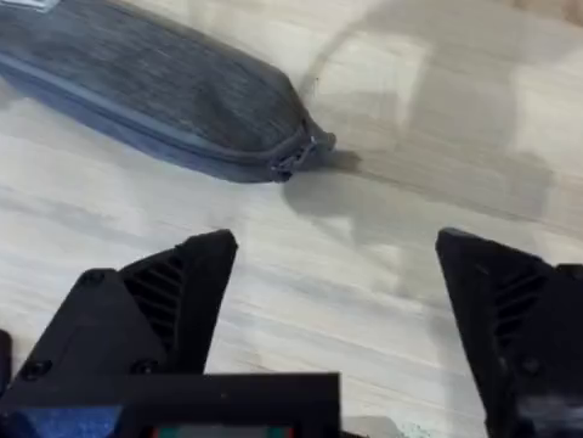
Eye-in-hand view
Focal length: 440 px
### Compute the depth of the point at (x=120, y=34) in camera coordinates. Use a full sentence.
The depth at the point at (x=120, y=34) is 0.270 meters.

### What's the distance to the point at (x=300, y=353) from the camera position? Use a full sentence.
The estimated depth of the point at (x=300, y=353) from the camera is 0.398 meters.

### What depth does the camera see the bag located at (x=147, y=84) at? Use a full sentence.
The range from the camera to the bag located at (x=147, y=84) is 0.258 meters.

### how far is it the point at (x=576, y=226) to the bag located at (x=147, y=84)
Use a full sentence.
The 3D distance between the point at (x=576, y=226) and the bag located at (x=147, y=84) comes to 0.307 meters.

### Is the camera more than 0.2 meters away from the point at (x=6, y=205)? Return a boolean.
true

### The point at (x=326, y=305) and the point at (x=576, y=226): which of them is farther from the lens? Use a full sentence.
Of the two, the point at (x=326, y=305) and the point at (x=576, y=226), the farther is the point at (x=326, y=305).

